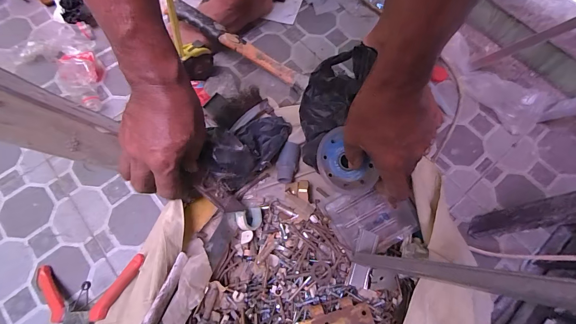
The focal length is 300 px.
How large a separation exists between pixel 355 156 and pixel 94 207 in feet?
1.364

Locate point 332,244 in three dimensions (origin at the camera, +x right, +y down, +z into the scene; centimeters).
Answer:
(6.5, 12.0, 43.8)

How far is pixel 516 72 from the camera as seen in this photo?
0.585 m

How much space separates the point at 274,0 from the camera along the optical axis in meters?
0.639

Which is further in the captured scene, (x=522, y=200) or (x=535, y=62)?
(x=535, y=62)

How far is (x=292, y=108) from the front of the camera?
0.507 metres

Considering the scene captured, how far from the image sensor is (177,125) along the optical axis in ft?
1.023

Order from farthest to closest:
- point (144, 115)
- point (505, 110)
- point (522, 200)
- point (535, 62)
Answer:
point (535, 62) → point (505, 110) → point (522, 200) → point (144, 115)

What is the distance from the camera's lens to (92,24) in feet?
1.988

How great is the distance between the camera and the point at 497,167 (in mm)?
510

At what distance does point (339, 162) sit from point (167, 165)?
22.5 cm

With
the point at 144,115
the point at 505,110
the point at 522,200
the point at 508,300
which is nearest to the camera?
the point at 144,115

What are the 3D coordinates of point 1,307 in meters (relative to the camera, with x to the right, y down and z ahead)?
(-0.405, 0.206, 0.427)

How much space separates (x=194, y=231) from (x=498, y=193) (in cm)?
48.4

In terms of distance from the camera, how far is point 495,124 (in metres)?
0.540

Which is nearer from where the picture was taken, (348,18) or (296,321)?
(296,321)

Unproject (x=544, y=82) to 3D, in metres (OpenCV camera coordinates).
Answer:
(0.486, -0.151, 0.573)

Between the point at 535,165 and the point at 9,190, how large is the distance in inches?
34.46

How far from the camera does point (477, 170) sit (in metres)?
0.513

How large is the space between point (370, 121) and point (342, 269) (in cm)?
23.3

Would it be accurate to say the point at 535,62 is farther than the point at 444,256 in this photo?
Yes

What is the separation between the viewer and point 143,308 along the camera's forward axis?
0.341 m

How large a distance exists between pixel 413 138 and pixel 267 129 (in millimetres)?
243
